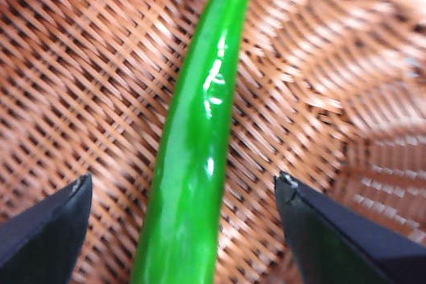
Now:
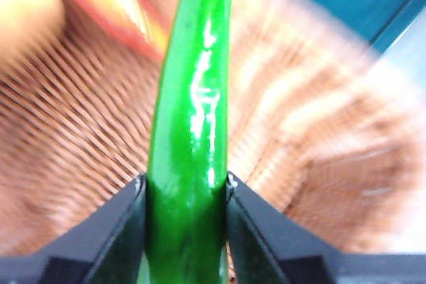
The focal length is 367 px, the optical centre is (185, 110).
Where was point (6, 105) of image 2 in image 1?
out of view
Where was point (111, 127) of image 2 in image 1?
[85, 86]
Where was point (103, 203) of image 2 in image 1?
on the gripper
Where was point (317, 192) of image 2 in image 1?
[367, 176]
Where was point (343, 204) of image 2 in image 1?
[411, 195]
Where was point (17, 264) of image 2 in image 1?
on the gripper
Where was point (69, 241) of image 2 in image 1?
on the gripper
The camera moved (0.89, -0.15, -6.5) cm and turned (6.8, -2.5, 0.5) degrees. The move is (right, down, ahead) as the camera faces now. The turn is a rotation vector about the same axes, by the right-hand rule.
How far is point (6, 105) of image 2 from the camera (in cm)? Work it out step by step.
In image 1: out of view, so can't triangulate
Depth ≈ 24.6 cm
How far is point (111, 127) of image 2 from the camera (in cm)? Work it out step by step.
In image 1: (85, 86)
Lens distortion: small
Corrected for the turn = (85, 86) rotated by (-6.8, 2.5, -0.5) degrees = (102, 130)
Parallax in x = 102 - 111 = -9 px, too small to triangulate
Depth ≈ 24.3 cm
